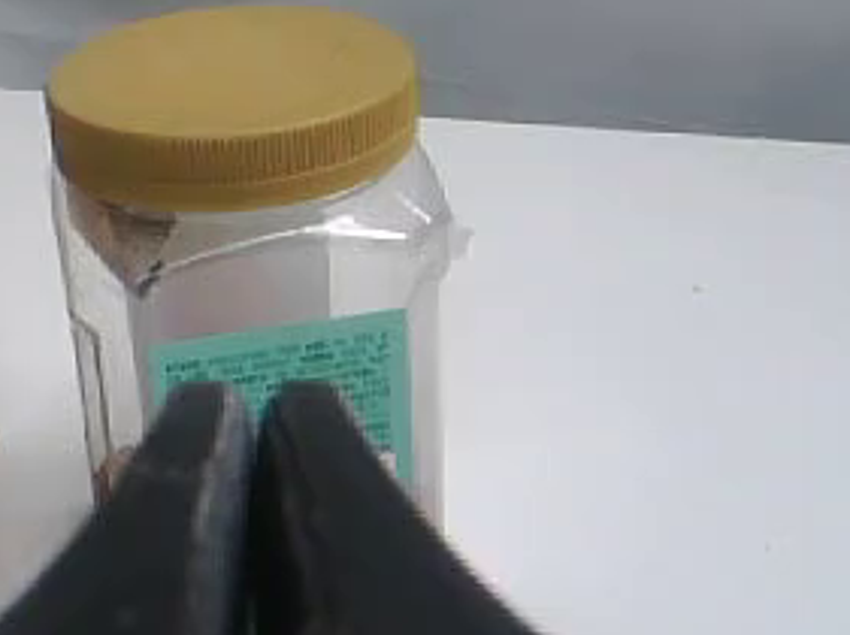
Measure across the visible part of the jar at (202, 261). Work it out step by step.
Physical span ~ 9.5 cm
Edges: (62, 261), (449, 261)
Apparent span = 449 - 62 = 387 px
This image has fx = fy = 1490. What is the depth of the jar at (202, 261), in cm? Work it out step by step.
Depth = focal length * physical span / apparent span = 1490 * 9.5 / 387 = 36.6 cm
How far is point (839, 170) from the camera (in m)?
0.662
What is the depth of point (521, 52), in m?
0.838
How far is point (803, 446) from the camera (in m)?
0.480
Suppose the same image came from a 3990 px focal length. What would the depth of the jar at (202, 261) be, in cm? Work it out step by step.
Depth = focal length * physical span / apparent span = 3990 * 9.5 / 387 = 97.9 cm
